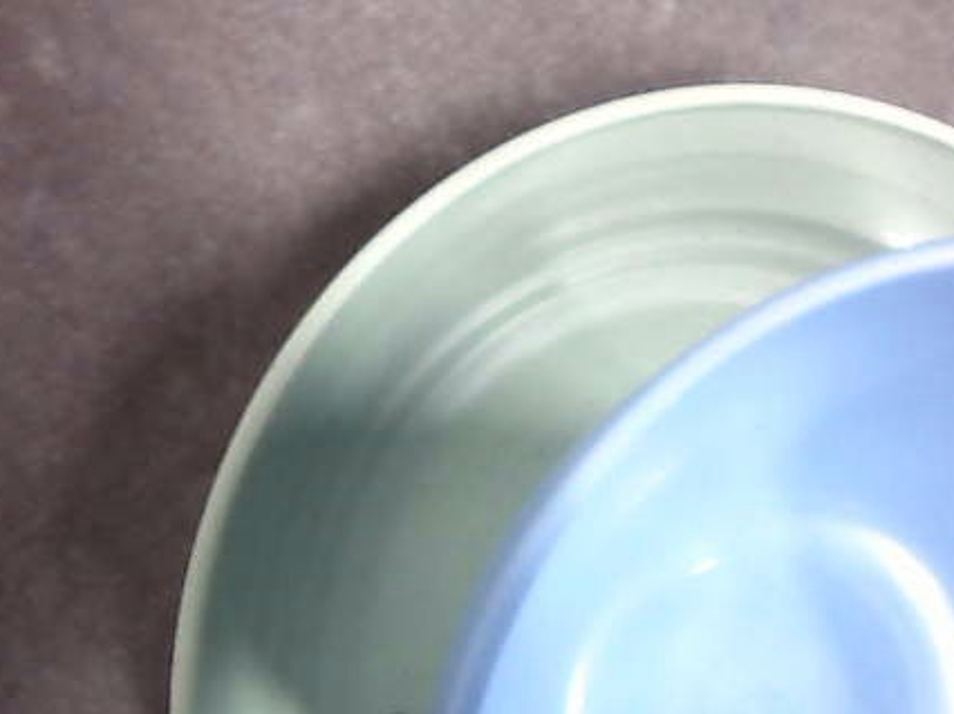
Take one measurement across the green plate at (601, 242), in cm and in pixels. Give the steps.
Real size ≈ 14.5 cm
Edge pixels: (175, 657), (910, 114)
Size in pixels = √((910 - 175)² + (657 - 114)²) = 914 px
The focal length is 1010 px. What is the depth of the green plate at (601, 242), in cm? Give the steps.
Distance from the camera = focal length · real size / size in pixels = 1010 · 14.5 / 914 = 16.0 cm
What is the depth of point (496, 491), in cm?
17.4
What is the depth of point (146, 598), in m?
0.165
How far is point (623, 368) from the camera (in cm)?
18.0
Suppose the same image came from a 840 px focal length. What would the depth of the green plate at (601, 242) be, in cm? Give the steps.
Distance from the camera = focal length · real size / size in pixels = 840 · 14.5 / 914 = 13.3 cm
